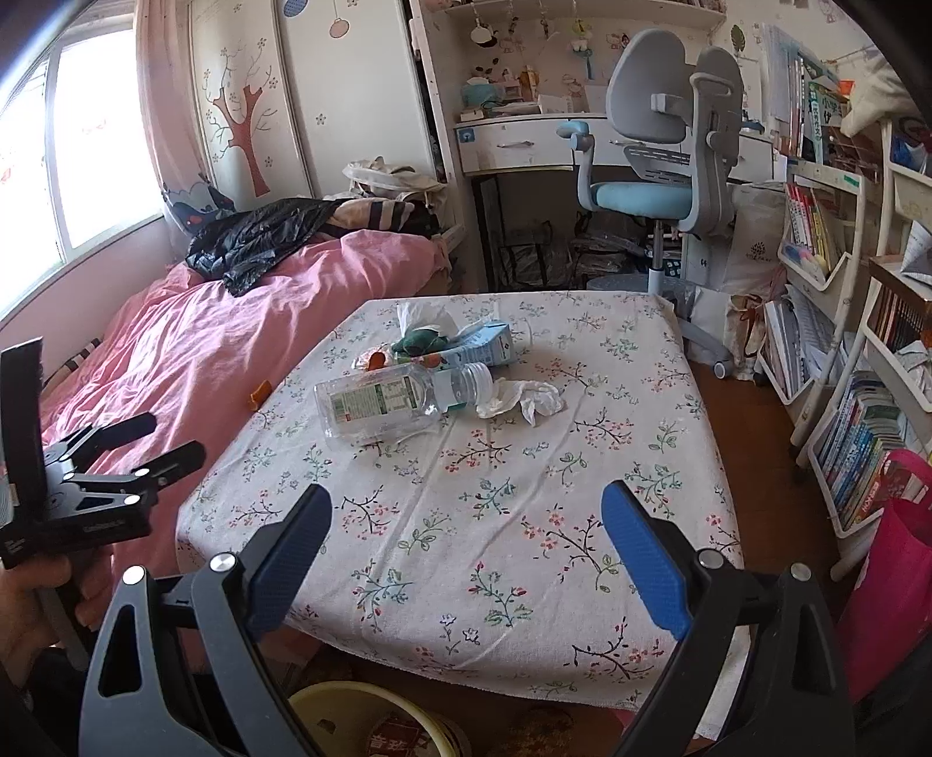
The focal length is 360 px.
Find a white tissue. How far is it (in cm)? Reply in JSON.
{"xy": [542, 398], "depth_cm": 34.2}
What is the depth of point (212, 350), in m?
0.451
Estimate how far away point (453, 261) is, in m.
1.281
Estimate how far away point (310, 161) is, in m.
1.222
